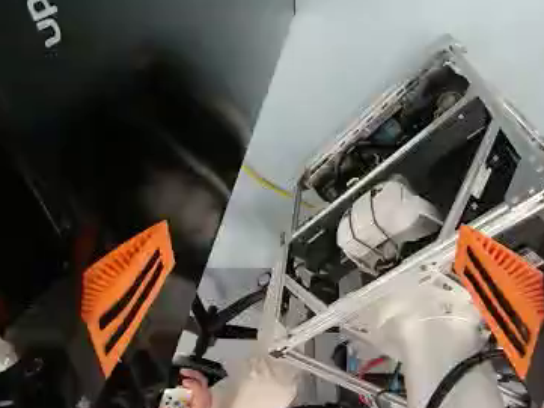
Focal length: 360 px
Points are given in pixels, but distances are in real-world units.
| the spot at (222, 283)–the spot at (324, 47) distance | 1.098 meters. |
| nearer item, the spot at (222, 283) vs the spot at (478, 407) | The spot at (478, 407). |
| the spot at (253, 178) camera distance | 1.147 meters. |
